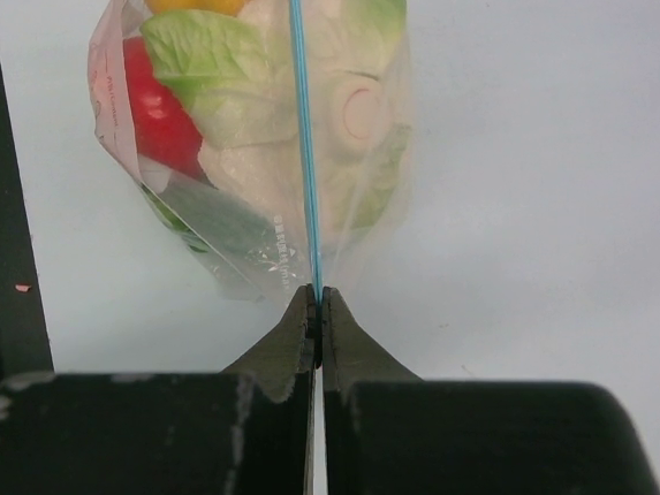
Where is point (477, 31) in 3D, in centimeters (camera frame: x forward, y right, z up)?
(43.0, 14.1, 20.7)

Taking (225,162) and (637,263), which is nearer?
(225,162)

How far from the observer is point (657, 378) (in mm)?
436

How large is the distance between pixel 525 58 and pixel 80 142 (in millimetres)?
407

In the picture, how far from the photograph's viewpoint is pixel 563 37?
456 mm

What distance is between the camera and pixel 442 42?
0.42m

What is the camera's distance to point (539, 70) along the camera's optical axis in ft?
1.46

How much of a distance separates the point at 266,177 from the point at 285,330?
0.316 feet

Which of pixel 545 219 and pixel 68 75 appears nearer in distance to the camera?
pixel 68 75

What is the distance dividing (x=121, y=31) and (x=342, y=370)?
18.9 cm

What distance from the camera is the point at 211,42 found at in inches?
7.07

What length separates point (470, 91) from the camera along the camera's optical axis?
1.380ft

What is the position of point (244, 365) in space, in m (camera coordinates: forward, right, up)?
(0.087, -0.016, -0.023)

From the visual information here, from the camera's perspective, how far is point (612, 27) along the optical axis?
1.548 feet

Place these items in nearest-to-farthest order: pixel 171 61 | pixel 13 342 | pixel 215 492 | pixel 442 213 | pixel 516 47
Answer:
1. pixel 215 492
2. pixel 171 61
3. pixel 13 342
4. pixel 442 213
5. pixel 516 47

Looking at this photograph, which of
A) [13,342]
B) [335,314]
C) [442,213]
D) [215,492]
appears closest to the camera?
[215,492]

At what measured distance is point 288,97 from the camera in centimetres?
18.7

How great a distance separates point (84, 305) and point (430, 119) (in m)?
0.32

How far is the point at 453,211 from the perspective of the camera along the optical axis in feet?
1.31

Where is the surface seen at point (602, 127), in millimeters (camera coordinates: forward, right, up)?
(455, 275, 122)

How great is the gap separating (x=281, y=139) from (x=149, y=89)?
6.1cm

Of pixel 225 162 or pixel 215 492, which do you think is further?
pixel 225 162

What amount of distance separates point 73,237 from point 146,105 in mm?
169
